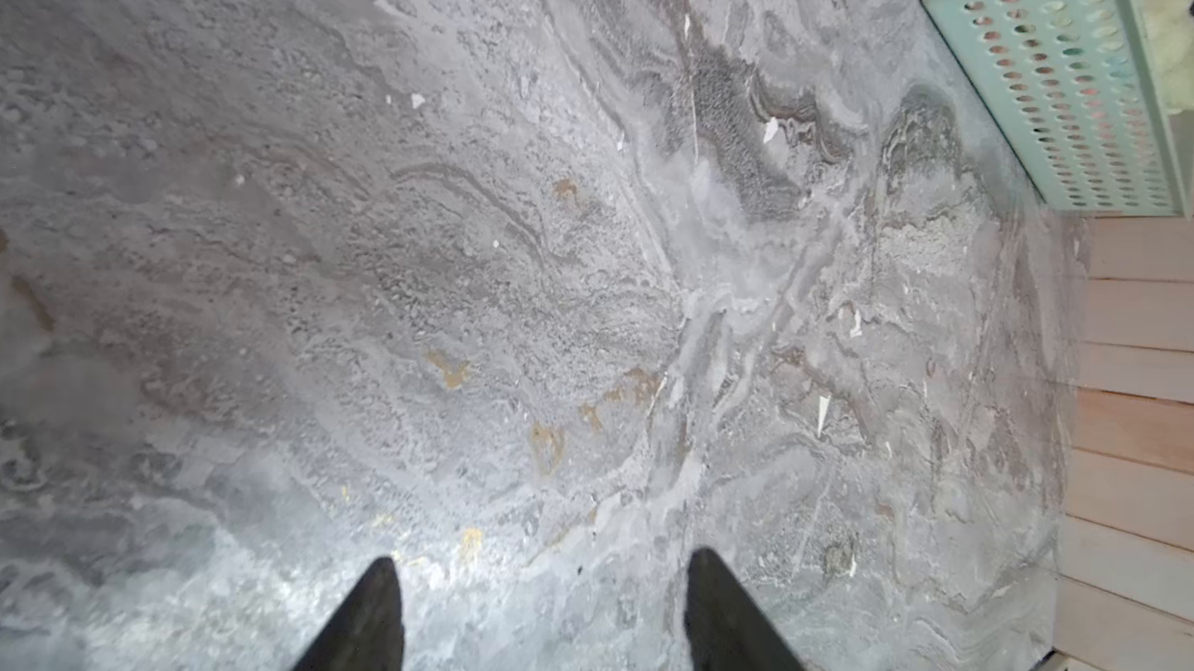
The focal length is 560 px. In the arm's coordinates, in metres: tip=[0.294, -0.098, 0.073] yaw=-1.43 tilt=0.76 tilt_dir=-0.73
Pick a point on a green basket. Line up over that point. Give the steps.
Green basket: pixel (1032, 7)
Going straight down, the gripper lands at: (397, 476)
Gap right in the image ~ 0.322 m
Gap up in the image ~ 0.174 m
Image right, in the arm's axes = (cos(yaw), sin(yaw)) = (cos(-1.43), sin(-1.43)) = (0.140, -0.990)
Image up, in the arm's axes = (-sin(yaw), cos(yaw)) = (0.990, 0.140)
Move = gap right * image right + gap up * image up = 0.322 * (0.140, -0.990) + 0.174 * (0.990, 0.140) = (0.217, -0.294) m
Goal = tip + move = (0.294, -0.098) + (0.217, -0.294) = (0.511, -0.392) m
Length of the move = sqrt(0.217**2 + (-0.294)**2) = 0.365 m
Lined up already (within 0.02 m)? 0.365 >= 0.02, so no
